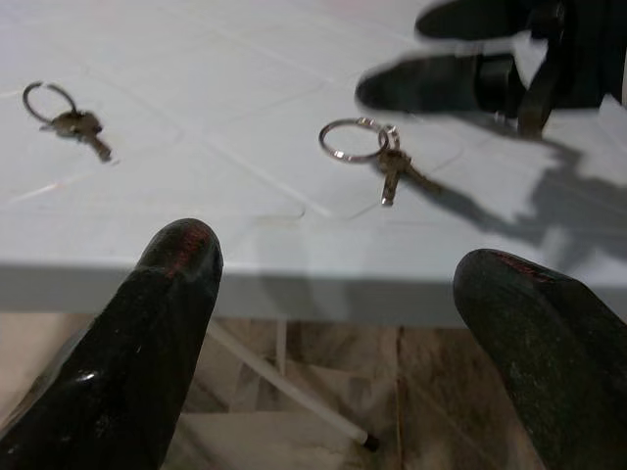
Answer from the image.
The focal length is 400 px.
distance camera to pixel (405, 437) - 32.7 inches.
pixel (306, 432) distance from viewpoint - 32.9 inches.
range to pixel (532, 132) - 6.0 inches.
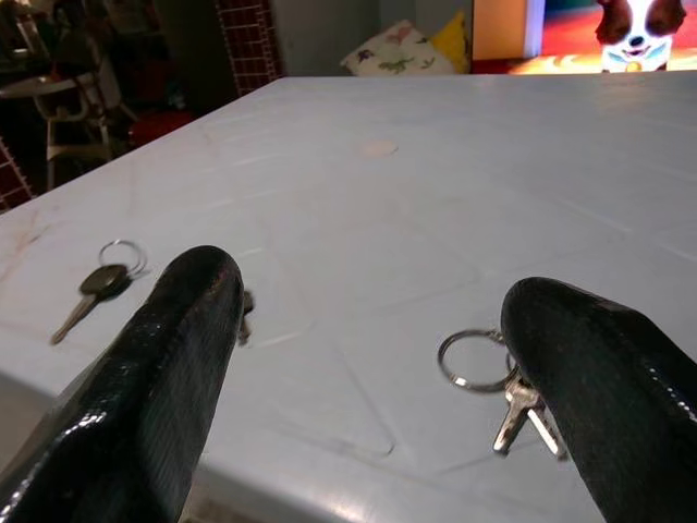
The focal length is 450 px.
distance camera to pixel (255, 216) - 16.7 inches.
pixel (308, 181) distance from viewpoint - 18.9 inches.
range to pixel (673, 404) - 2.4 inches.
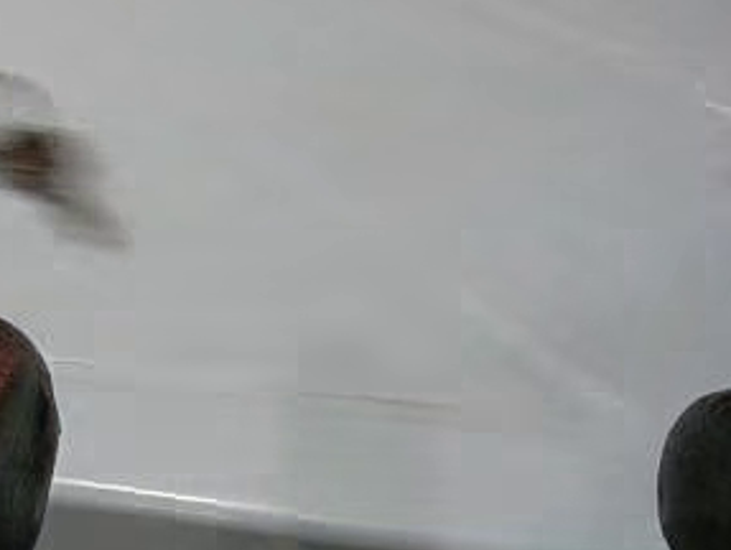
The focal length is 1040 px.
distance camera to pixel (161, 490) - 7.6 inches.
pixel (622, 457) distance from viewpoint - 7.8 inches.
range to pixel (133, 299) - 9.2 inches.
